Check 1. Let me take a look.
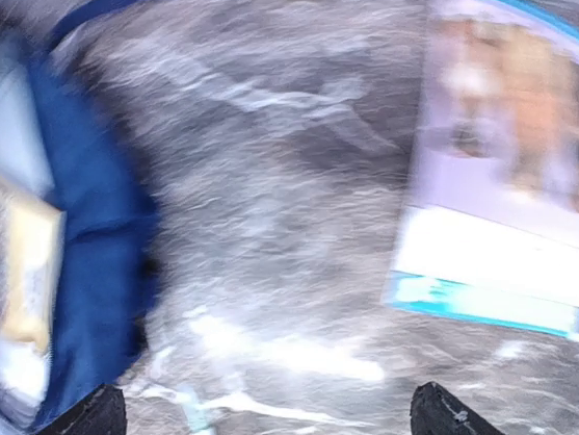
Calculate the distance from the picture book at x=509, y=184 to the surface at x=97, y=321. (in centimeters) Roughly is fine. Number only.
27
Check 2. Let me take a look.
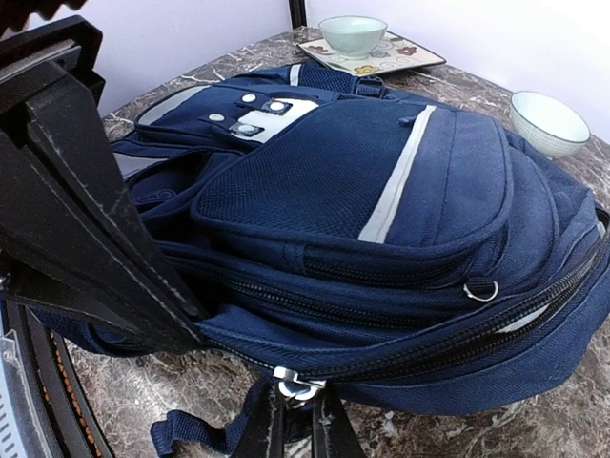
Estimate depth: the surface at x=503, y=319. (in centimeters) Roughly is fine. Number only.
7
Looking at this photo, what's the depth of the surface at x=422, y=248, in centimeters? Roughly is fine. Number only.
10
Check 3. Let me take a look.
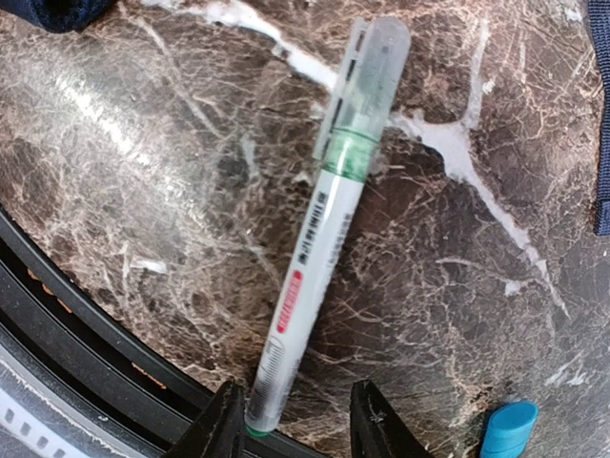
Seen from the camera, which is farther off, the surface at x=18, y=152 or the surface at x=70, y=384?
surface at x=70, y=384
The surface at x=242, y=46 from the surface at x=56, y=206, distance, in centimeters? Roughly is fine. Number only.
7
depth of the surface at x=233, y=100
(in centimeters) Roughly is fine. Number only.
8
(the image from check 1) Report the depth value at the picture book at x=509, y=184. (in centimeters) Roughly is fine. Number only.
20
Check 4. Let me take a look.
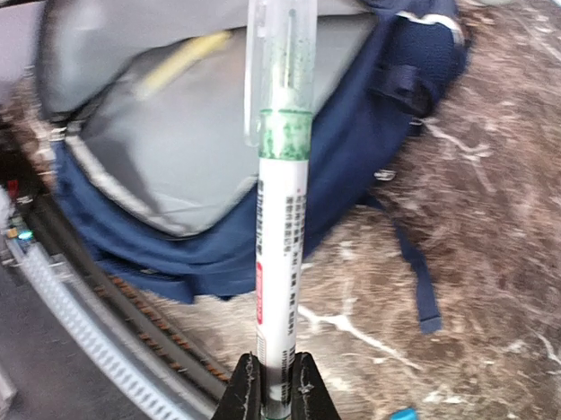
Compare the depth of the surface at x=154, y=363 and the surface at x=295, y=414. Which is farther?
surface at x=154, y=363
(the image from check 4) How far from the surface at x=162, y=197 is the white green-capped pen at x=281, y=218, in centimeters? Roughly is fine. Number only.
16
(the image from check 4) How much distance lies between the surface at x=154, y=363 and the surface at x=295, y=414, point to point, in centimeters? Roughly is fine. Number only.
31
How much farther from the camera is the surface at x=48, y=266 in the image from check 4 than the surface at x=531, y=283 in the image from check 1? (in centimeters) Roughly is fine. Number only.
13
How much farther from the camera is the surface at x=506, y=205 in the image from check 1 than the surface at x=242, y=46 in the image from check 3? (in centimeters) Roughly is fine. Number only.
13
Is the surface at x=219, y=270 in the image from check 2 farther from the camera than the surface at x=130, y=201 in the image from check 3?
Yes
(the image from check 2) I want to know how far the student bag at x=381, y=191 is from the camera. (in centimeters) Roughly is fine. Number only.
13
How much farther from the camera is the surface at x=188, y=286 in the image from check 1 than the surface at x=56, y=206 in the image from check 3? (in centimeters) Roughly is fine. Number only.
16
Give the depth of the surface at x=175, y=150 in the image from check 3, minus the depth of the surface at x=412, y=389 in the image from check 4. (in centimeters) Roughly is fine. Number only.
-18
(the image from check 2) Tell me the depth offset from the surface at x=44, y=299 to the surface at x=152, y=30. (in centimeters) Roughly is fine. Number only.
46
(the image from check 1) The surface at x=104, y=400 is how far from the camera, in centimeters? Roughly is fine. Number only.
8
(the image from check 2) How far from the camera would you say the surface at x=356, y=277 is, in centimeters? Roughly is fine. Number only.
11
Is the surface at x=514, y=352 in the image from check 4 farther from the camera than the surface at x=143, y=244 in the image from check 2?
Yes
